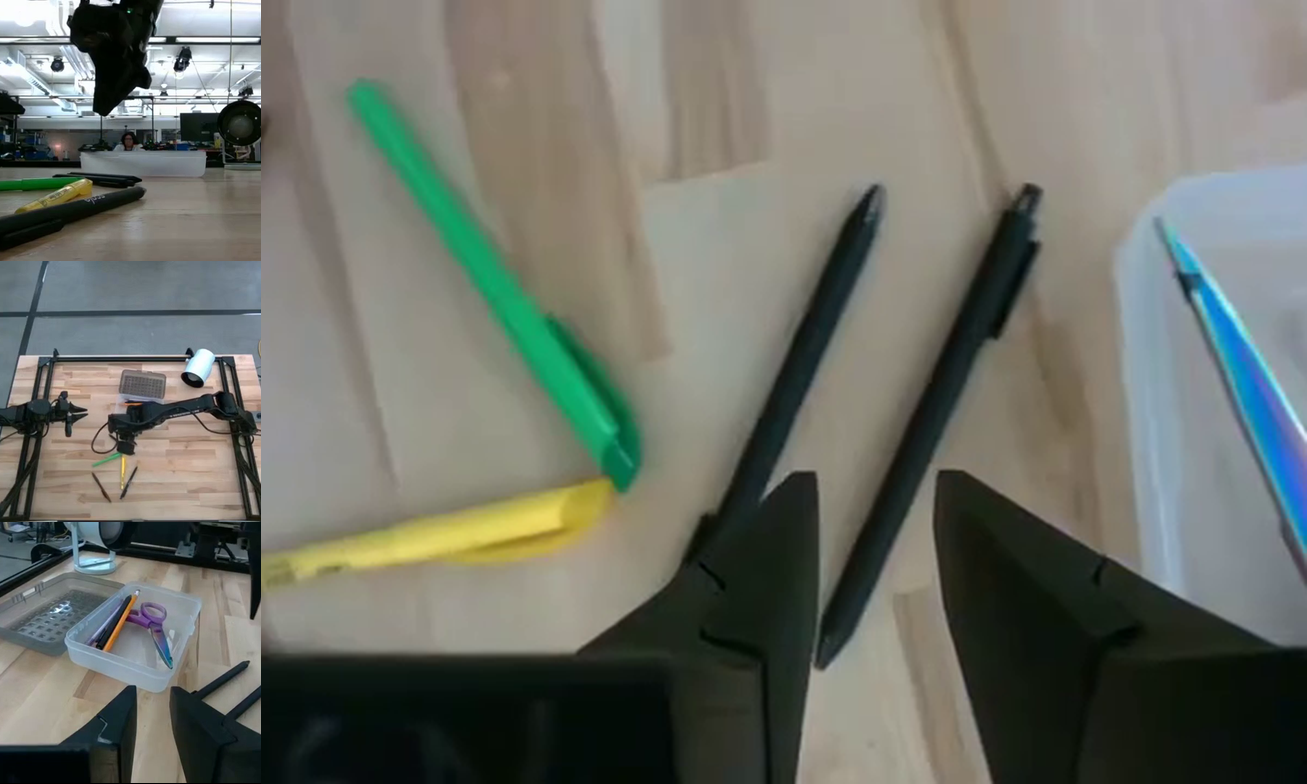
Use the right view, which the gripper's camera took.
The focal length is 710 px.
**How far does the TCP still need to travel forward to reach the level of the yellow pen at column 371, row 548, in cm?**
about 7.0 cm

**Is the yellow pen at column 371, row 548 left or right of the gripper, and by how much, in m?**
left by 0.136 m

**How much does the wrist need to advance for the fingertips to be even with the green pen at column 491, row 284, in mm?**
about 94 mm

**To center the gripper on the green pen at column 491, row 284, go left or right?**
left

